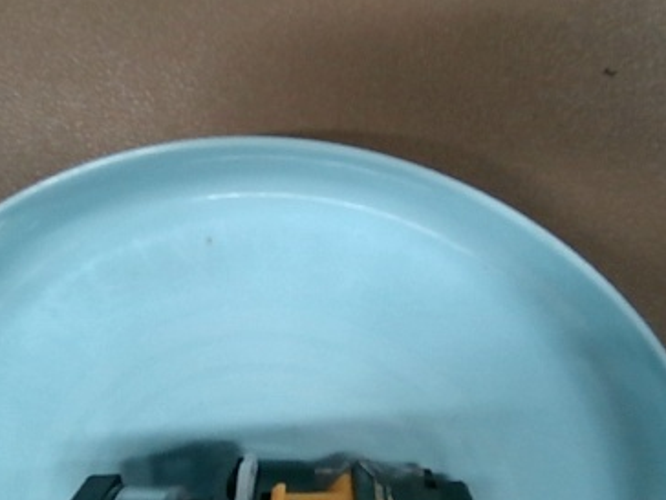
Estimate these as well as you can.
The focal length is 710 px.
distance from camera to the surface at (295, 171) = 5.2 inches
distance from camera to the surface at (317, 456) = 5.9 inches
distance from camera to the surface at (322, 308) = 5.6 inches
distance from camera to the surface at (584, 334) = 5.4 inches
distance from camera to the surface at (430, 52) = 5.4 inches
